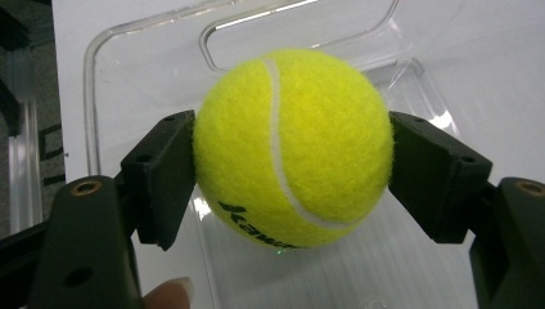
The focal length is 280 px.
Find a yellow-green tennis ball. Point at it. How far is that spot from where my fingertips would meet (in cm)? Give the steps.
Where the fingertips would meet: at (284, 142), depth ≈ 10.8 cm
Yellow-green tennis ball: at (293, 143), depth ≈ 7.9 cm
Ahead = object depth − fingertip depth = 7.9 − 10.8 = -2.9 cm
Right of the fingertips ≈ 0.1 cm
Down from the fingertips ≈ 0.1 cm
Total distance = √(ahead² + right² + down²) = √((-2.9)² + 0.1² + 0.1²) = 2.9 cm
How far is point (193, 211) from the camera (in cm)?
14.2
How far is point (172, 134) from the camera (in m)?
0.089
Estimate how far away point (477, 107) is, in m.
0.152
